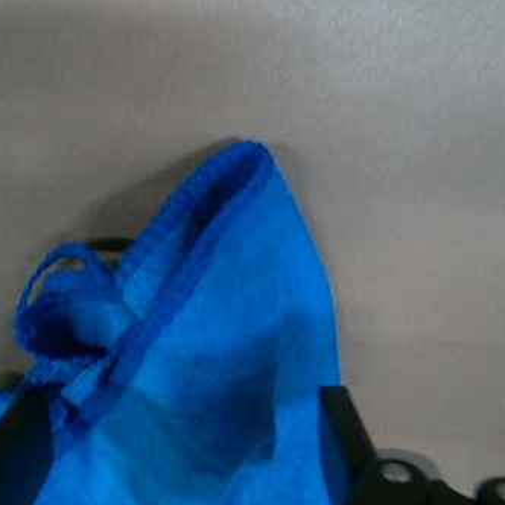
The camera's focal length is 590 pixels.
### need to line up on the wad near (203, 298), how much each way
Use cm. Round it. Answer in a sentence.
Jog 1 centimetre to the right and 4 centimetres up.

